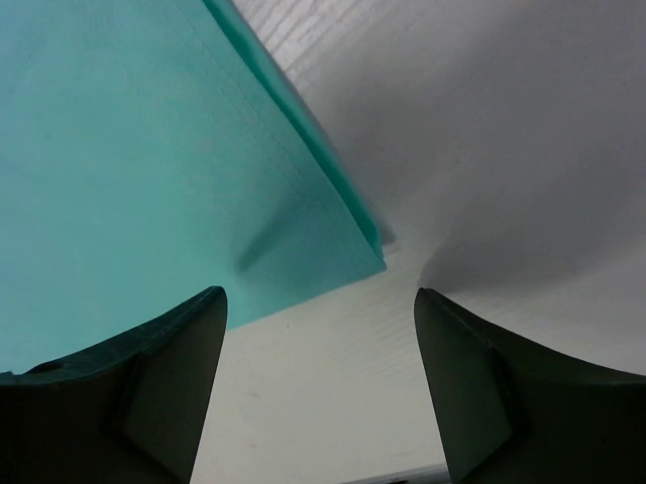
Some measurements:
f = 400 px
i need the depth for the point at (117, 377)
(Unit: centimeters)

Roughly 7.4 centimetres from the viewpoint.

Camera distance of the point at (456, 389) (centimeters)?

Depth: 10.1 centimetres.

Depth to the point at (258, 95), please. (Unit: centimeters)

Estimated at 12.0 centimetres.

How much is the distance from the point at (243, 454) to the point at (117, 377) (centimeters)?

~21.9 centimetres

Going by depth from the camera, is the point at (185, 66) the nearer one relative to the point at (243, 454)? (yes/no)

yes

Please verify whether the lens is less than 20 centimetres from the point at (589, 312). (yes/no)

yes

